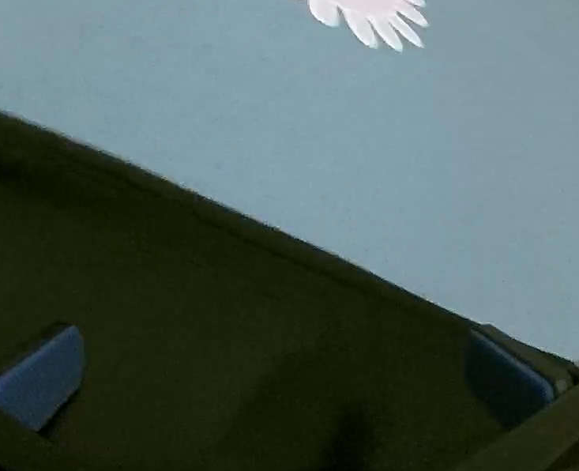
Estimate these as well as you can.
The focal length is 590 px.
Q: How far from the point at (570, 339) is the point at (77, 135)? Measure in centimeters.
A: Around 26.5 cm, point to point.
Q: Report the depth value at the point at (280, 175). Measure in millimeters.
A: Maybe 244 mm.
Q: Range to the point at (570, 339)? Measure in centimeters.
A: Maybe 29.3 cm.
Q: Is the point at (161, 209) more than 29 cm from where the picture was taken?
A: no
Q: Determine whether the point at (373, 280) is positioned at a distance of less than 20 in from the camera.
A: yes
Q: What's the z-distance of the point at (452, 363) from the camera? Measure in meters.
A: Around 0.231 m.
